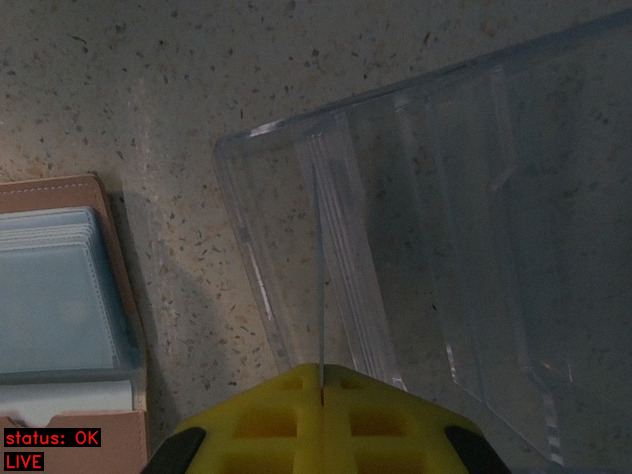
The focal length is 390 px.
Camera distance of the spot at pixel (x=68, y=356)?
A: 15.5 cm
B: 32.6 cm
A: 15.5 cm
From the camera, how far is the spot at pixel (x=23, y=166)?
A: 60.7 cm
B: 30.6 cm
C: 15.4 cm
C: 15.4 cm
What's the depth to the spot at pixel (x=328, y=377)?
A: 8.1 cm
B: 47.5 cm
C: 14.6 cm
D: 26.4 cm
A: 8.1 cm
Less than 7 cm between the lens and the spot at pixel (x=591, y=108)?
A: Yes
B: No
B: No
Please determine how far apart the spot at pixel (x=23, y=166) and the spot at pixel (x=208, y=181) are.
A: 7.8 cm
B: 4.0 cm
A: 7.8 cm
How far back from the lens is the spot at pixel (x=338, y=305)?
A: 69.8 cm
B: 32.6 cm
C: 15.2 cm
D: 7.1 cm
C: 15.2 cm
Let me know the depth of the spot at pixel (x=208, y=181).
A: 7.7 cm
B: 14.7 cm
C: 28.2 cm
B: 14.7 cm
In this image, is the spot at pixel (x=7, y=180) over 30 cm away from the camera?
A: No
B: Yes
A: No
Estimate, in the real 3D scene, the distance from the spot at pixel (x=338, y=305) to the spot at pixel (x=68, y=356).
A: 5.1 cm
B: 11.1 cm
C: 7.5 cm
B: 11.1 cm
